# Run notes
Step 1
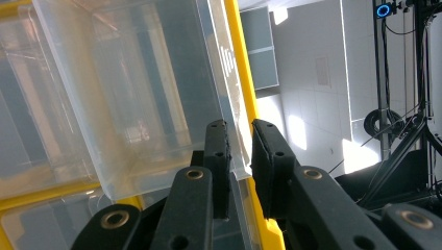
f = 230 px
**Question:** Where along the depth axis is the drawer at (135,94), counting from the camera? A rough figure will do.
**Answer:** Around 17 centimetres.

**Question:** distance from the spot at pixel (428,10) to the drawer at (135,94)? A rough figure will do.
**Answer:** Around 153 centimetres.

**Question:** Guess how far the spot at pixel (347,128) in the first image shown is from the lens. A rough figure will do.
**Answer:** Around 241 centimetres.

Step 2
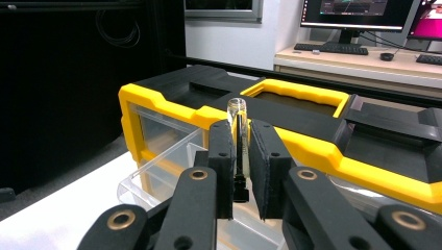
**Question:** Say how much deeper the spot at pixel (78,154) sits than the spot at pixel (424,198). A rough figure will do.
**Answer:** Around 125 centimetres.

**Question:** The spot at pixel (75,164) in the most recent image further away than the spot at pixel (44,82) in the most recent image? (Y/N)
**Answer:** Y.

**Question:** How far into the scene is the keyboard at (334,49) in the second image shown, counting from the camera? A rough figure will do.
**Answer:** Around 144 centimetres.

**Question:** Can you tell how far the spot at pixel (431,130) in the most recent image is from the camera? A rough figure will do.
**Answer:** Around 19 centimetres.

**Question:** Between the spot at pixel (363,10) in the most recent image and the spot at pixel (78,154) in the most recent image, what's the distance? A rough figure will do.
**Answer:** Around 196 centimetres.

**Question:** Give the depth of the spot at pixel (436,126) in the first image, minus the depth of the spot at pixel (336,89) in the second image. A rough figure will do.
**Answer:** 24 centimetres.

